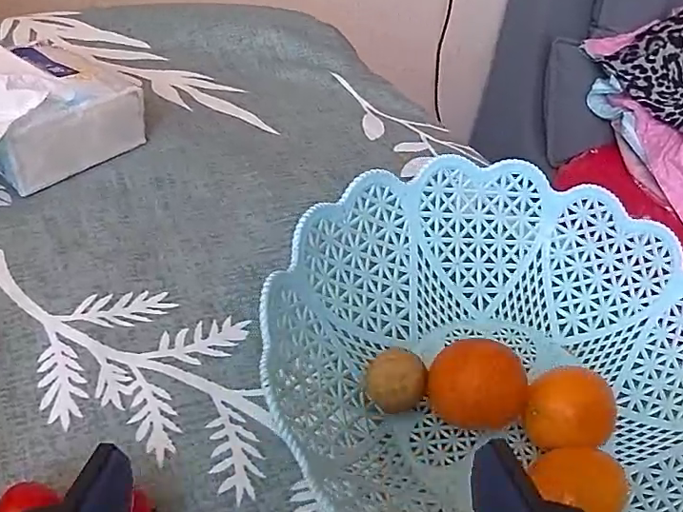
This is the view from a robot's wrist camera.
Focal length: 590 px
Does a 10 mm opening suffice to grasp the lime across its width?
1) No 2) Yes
1
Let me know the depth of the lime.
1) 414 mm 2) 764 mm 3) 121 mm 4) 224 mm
4
